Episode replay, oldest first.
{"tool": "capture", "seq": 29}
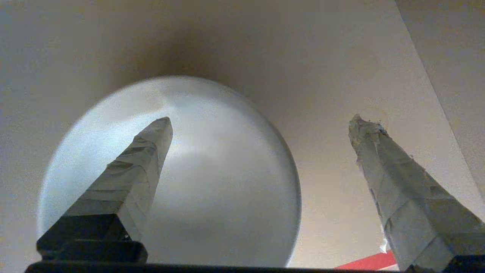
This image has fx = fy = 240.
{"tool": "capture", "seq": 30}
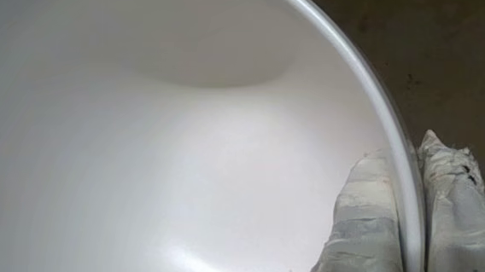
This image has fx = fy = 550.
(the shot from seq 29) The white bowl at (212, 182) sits 16.9 centimetres from the camera.
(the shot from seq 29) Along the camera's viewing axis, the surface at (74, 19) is 19.0 centimetres out.
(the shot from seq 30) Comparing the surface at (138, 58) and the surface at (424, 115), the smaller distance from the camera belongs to the surface at (138, 58).
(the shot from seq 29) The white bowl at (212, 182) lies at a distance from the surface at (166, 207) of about 3.7 centimetres.
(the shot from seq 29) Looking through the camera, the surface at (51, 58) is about 18.7 centimetres away.
